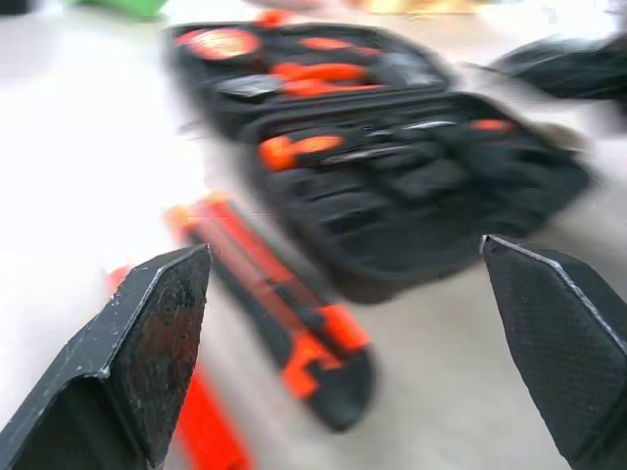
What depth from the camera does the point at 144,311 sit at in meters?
0.064

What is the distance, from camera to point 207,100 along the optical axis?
0.264 m

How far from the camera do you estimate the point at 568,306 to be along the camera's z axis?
66mm

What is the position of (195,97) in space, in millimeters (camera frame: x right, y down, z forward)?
(-86, -100, 276)

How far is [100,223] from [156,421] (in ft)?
0.503

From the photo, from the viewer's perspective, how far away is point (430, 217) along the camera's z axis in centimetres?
23.5

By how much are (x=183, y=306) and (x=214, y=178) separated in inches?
6.23

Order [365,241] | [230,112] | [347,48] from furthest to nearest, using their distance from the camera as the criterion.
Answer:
[347,48]
[230,112]
[365,241]

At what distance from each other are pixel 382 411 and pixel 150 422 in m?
0.113

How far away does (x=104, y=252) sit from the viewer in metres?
0.180

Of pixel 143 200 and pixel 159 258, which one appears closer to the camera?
pixel 159 258

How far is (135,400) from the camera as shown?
6.0 centimetres

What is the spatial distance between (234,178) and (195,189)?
0.024 meters

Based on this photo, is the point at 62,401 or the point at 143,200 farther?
the point at 143,200

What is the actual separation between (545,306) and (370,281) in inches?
4.48

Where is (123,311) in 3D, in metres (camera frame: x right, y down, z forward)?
(-0.032, 0.013, 0.063)

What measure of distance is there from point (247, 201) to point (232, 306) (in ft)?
0.232

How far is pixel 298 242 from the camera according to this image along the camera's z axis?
7.82 inches

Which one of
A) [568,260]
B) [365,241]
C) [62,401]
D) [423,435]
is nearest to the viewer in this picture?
[62,401]

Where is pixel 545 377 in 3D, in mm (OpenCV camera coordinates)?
(44, 27, 73)

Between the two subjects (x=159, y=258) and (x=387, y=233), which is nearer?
(x=159, y=258)

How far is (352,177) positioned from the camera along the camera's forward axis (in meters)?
0.239

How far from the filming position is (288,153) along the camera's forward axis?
233mm
